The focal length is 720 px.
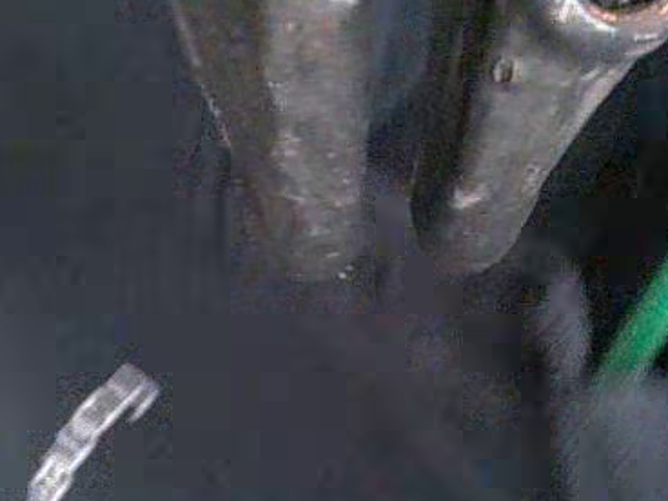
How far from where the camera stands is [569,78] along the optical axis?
0.065m

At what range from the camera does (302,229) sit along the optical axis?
0.277ft

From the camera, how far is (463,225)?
0.279 ft

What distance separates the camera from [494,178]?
76mm

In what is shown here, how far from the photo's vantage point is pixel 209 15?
0.062 meters

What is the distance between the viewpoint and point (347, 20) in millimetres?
62

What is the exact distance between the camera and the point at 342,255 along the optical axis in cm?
9.3
